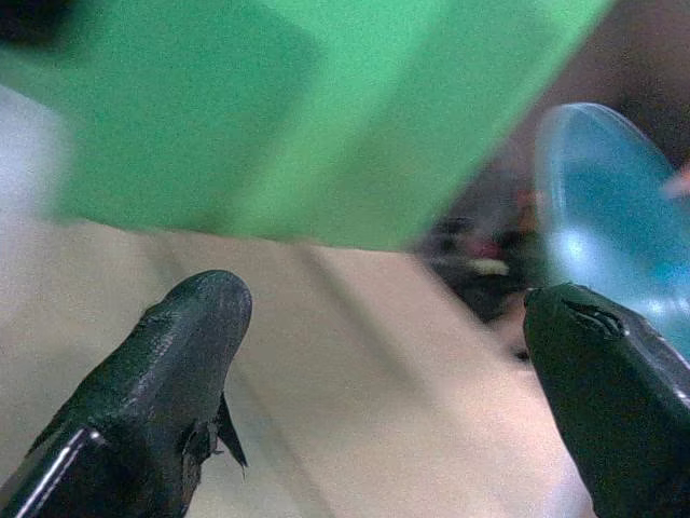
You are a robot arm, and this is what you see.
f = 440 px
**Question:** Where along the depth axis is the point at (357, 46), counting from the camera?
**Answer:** Roughly 35 centimeters.

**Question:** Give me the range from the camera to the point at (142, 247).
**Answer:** Roughly 32 centimeters.

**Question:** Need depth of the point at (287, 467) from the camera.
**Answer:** Roughly 25 centimeters.

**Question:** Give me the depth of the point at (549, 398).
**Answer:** Roughly 9 centimeters.

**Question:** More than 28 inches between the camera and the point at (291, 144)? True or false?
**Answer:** False.

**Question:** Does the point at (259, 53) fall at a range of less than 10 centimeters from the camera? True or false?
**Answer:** False.

